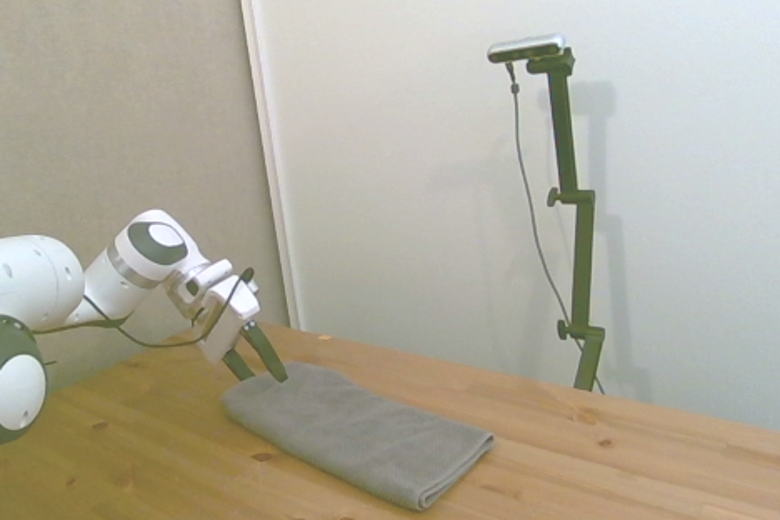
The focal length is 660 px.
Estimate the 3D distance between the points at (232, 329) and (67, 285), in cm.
29.0
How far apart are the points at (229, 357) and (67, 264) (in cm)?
35.9
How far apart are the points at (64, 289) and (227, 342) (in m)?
0.323
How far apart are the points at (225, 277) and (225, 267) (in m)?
0.019
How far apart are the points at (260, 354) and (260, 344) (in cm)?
1.5
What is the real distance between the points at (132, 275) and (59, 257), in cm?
19.1
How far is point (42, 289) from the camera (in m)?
0.737
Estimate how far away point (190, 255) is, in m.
1.040
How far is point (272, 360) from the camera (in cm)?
98.2
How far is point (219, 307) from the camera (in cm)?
100.3
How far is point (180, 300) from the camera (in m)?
1.026
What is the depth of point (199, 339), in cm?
109.7
